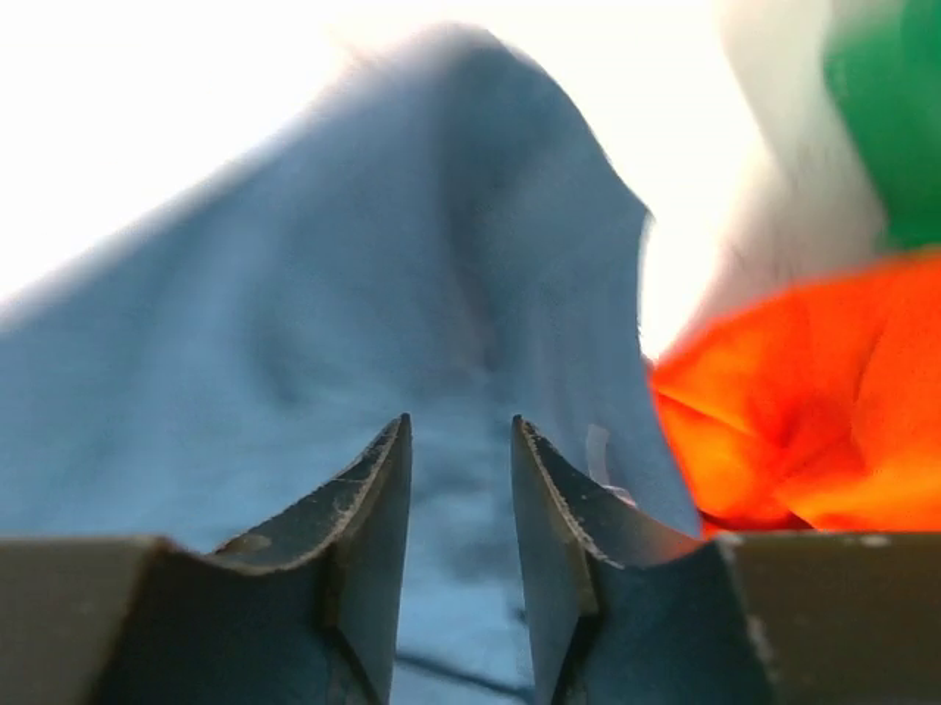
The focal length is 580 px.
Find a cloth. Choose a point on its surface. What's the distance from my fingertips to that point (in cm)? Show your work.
Where the fingertips would meet: at (460, 434), depth ~ 14.9 cm
Cloth: at (427, 257), depth ~ 17.3 cm
Ahead = object depth - fingertip depth = 17.3 - 14.9 = 2.4 cm
Right of the fingertips ~ -1.0 cm
Down from the fingertips ~ -5.0 cm
Total distance = sqrt(ahead**2 + right**2 + down**2) = sqrt(2.4**2 + (-1.0)**2 + (-5.0)**2) = 5.6 cm
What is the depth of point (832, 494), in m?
0.143
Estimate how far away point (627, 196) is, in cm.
16.8
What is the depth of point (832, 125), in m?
0.162
